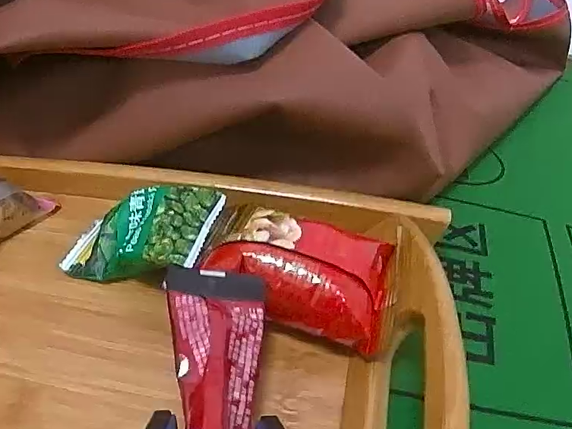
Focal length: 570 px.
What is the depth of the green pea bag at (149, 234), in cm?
25.2
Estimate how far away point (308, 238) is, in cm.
21.6
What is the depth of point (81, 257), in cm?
25.8
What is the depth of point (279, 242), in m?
0.214
